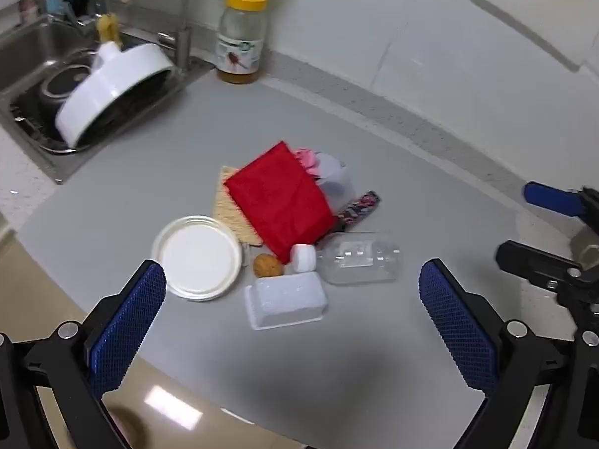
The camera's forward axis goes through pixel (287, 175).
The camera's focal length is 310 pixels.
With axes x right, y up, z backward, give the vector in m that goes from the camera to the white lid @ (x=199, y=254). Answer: (-0.102, -0.082, -0.315)
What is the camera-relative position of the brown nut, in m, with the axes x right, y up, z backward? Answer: (-0.031, -0.094, -0.331)
